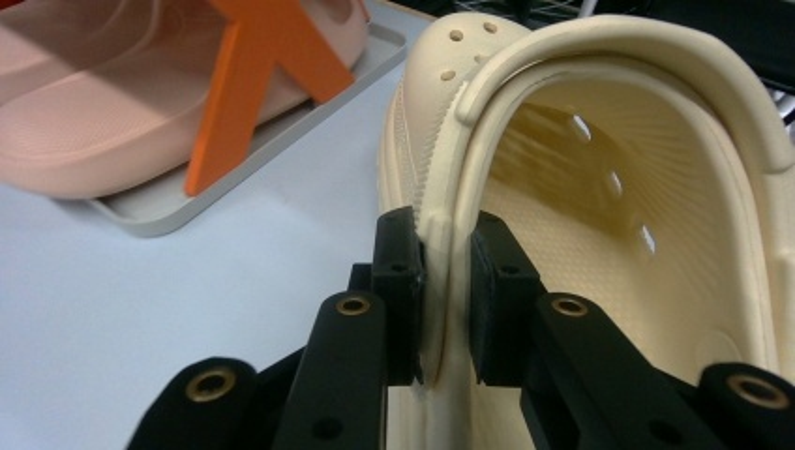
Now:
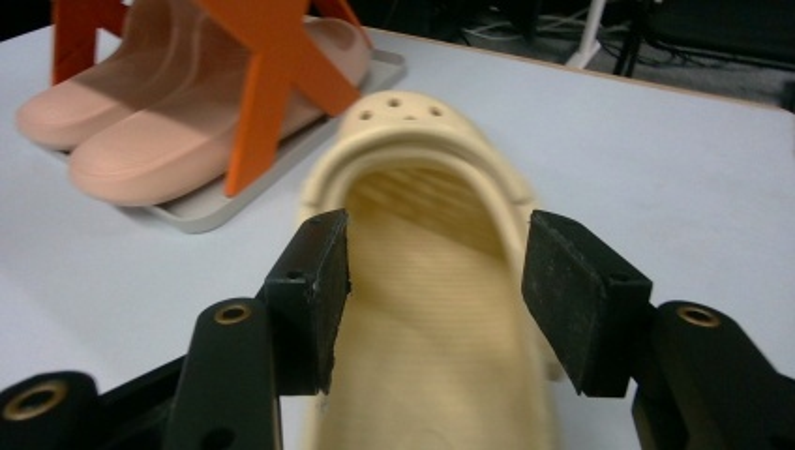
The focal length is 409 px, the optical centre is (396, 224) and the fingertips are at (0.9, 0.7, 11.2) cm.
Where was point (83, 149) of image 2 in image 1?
[3, 117]
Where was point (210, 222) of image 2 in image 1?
[166, 224]
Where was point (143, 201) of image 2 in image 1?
[79, 194]
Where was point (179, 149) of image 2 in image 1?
[128, 131]
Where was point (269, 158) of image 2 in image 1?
[242, 148]
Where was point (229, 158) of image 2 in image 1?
[192, 146]
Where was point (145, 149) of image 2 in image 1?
[84, 127]
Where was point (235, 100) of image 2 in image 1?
[203, 71]
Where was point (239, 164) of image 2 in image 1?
[204, 154]
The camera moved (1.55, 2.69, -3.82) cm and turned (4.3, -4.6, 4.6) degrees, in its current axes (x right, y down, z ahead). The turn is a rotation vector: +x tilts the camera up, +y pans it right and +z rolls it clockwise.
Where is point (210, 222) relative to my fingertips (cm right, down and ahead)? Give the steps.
Match in image 1: (166, 224)
Lens distortion: small
Without the rotation = (166, 224) rotated by (-4.3, 4.6, -4.6) degrees = (208, 271)
Disparity in y = 271 - 222 = 49 px
Pixels from centre = 271 - 224 = 47 px
Depth = (focal length * move down - pixels from centre * move ahead) / disparity = (409 * 2.69 - 47 * (-3.82)) / 49 = (1100.21 - (-179.54)) / 49 = 1279.75 / 49 = 26.1 cm
Right of the camera = (x - centre x) * depth / focal length = (210 - 396) * 26.1 / 409 = -11.9 cm
Down from the camera = (y - centre y) * depth / focal length = (222 - 224) * 26.1 / 409 = -0.1 cm
Offset = (right, down, depth) - fingertips = (-11.9, -0.1, 26.1) - (0.9, 0.7, 11.2) = (-12.8, -0.8, 14.9) cm
Is that point where the fingertips would close? no
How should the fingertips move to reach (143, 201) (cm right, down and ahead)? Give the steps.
Match in image 1: (79, 194)
Lens distortion: small
Without the rotation = (79, 194) rotated by (-4.3, 4.6, -4.6) degrees = (129, 248)
Disparity in y = 248 - 201 = 47 px
Pixels from centre = 248 - 224 = 24 px
Depth = (focal length * move down - pixels from centre * move ahead) / disparity = (409 * 2.69 - 24 * (-3.82)) / 47 = (1100.21 - (-91.68)) / 47 = 1191.89 / 47 = 25.4 cm
Right of the camera: about -15.9 cm
Down from the camera: about -1.4 cm
Offset = (right, down, depth) - fingertips = (-15.9, -1.4, 25.4) - (0.9, 0.7, 11.2) = (-16.8, -2.1, 14.2) cm
Is that point where the fingertips would close? no
